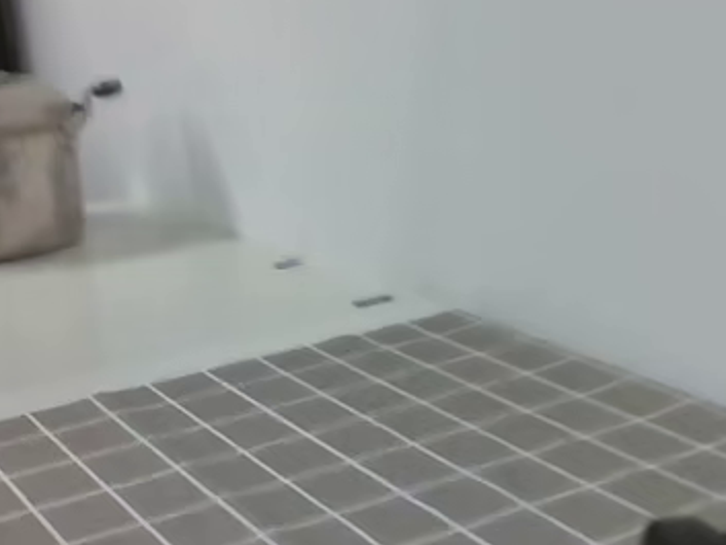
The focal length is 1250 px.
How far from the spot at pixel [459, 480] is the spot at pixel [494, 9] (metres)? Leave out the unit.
0.333
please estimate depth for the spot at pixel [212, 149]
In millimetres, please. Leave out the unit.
1223
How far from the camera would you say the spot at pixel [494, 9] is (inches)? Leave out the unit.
32.1
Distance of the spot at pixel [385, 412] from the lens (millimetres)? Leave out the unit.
719
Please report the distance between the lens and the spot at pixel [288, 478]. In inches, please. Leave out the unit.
25.0
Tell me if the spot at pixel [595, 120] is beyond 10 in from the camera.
yes
